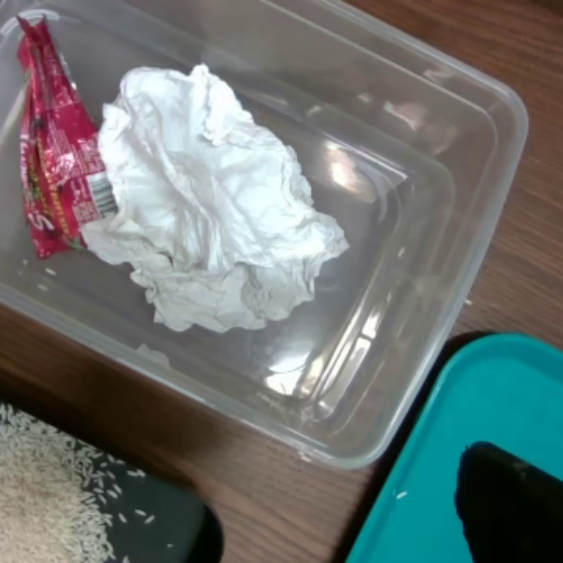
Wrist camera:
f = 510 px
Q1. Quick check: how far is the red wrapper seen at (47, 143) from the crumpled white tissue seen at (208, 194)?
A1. I'd say 10.1 centimetres.

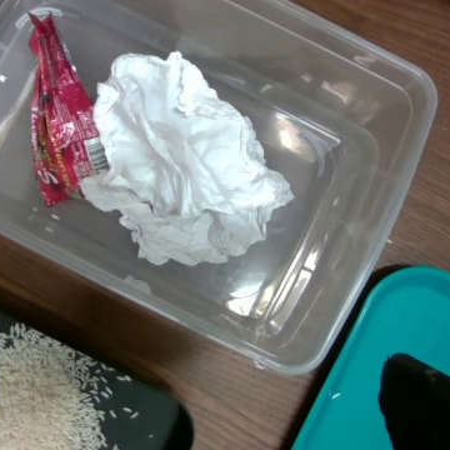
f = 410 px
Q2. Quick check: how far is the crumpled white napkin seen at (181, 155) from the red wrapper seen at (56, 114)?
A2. I'd say 9.9 centimetres.

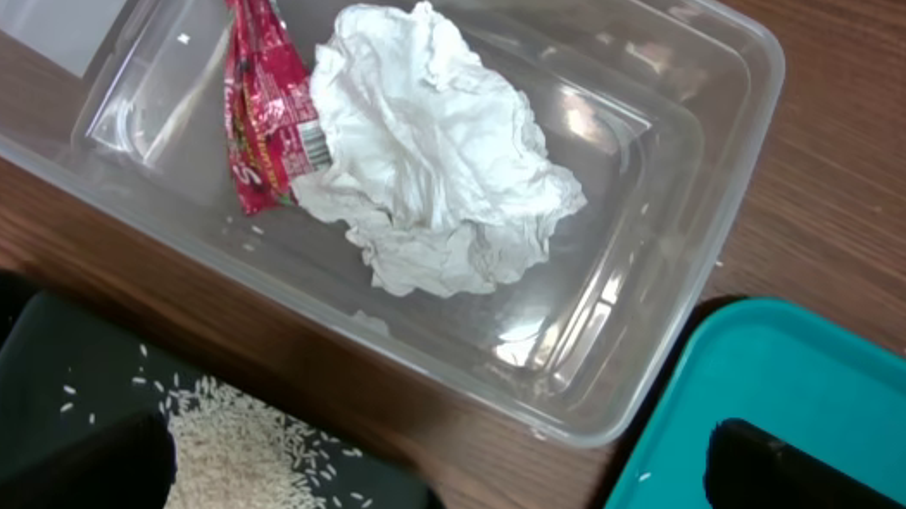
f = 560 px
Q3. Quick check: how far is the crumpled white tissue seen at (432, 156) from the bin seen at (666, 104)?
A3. I'd say 14.4 centimetres.

